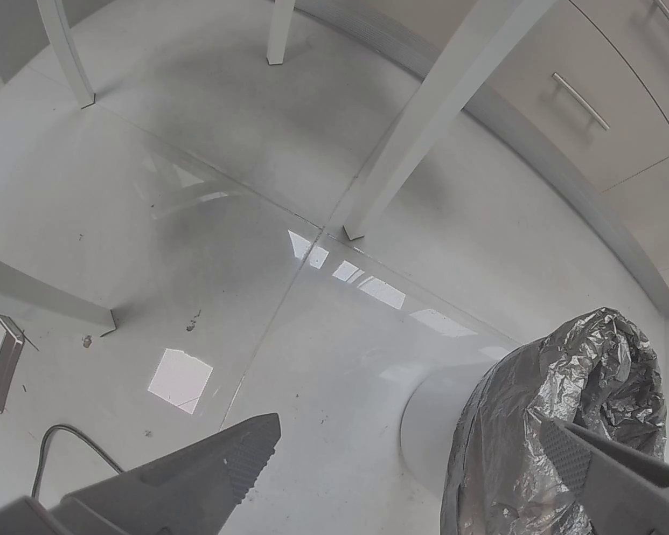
Query: Depth reading at the point at column 649, row 370?
Result: I'd estimate 0.144 meters.
Query: Give me the depth of the point at column 654, row 337.
Result: I'd say 0.557 meters.
Query: What's the depth to the point at column 249, row 224?
Result: It's about 0.364 meters away.
Query: Which object lies further away from the lens, the point at column 305, row 89 or the point at column 465, row 82?
Result: The point at column 305, row 89 is further away.
Query: Could you estimate how far the point at column 345, row 464 is from the camera?
Result: 0.297 meters.
Query: Using depth, how far is the point at column 654, row 337 from the point at column 558, row 196?
Result: roughly 0.704 meters
